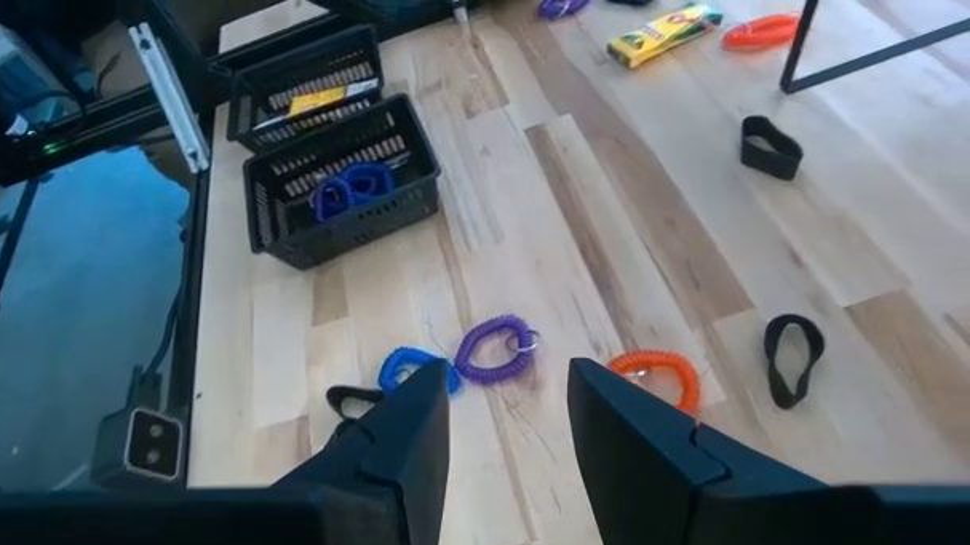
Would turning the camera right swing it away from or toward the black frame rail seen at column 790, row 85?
toward
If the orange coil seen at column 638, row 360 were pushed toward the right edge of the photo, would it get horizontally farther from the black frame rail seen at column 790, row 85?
no
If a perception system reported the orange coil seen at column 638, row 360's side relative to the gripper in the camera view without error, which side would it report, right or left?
right
